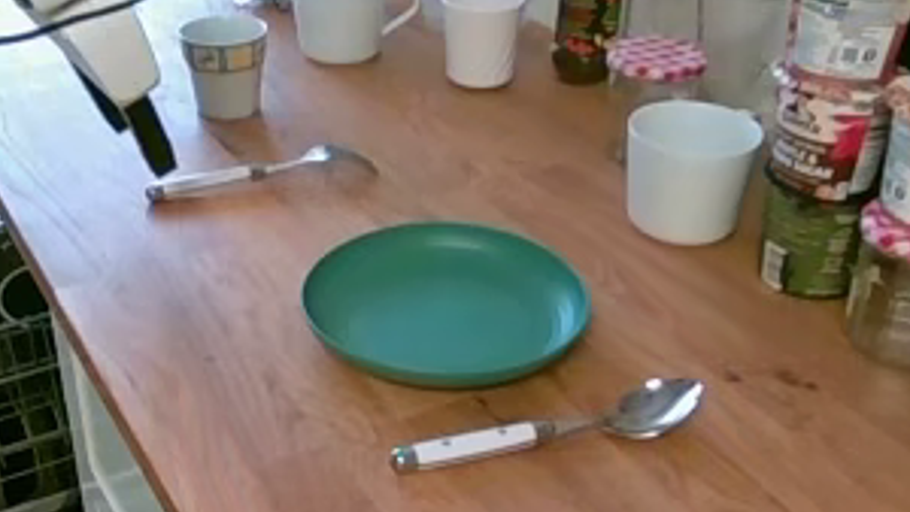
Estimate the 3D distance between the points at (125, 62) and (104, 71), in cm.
1.5
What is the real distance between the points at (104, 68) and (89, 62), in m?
0.01
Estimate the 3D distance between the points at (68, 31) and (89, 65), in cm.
2.5
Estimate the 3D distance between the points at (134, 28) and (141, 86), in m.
0.04
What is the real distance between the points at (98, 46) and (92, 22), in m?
0.02
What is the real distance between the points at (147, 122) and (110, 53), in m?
0.09
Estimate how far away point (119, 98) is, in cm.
78.5
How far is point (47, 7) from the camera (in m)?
0.74
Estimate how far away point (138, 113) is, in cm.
84.5
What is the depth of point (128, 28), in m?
0.77
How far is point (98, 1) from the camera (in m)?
0.76
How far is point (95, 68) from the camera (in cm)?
76.7
